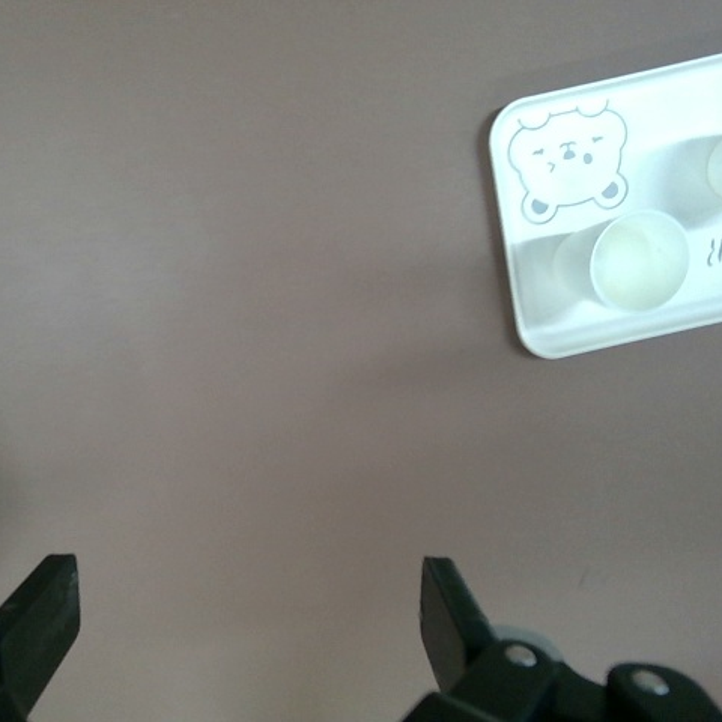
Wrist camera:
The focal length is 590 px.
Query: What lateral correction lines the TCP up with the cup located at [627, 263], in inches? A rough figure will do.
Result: Right: 11 in
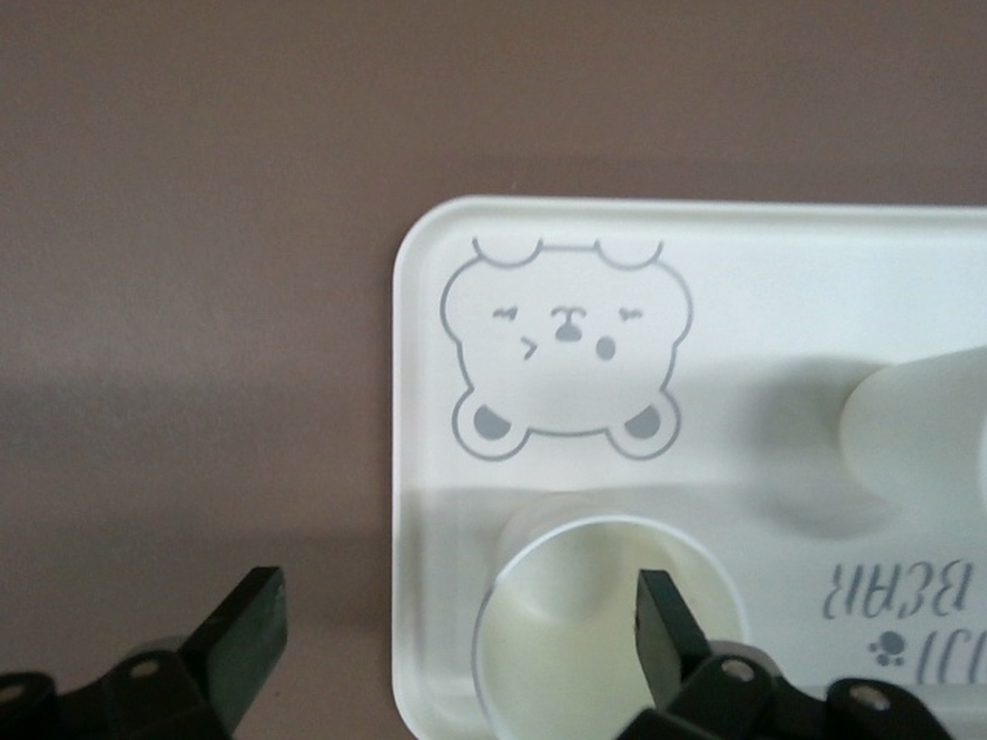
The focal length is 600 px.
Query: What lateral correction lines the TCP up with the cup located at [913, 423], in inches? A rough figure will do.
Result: Right: 6 in
